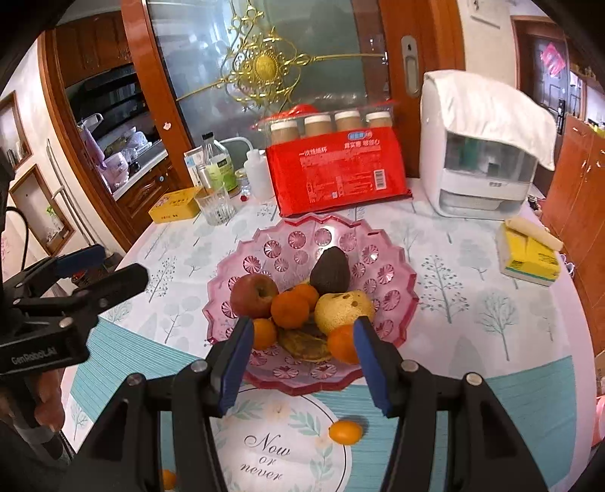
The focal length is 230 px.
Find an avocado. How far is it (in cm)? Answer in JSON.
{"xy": [331, 275], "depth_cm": 31.1}
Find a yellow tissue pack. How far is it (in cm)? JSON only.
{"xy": [175, 205], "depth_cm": 57.4}
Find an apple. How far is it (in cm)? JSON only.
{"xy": [253, 293], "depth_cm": 27.9}
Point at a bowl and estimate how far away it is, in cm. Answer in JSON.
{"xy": [284, 251], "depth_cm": 38.0}
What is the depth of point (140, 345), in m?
0.33
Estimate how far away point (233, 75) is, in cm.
44.8
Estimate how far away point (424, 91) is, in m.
0.32
